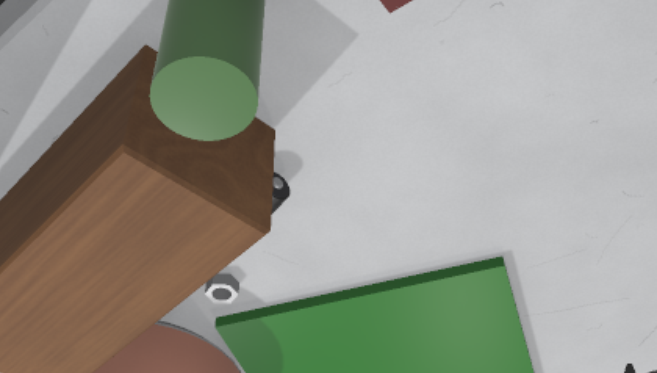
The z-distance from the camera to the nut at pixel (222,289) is 30.2 cm.
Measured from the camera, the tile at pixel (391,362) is 32.7 cm away.
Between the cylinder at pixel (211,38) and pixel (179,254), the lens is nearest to the cylinder at pixel (211,38).
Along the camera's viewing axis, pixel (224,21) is 18.6 cm out.
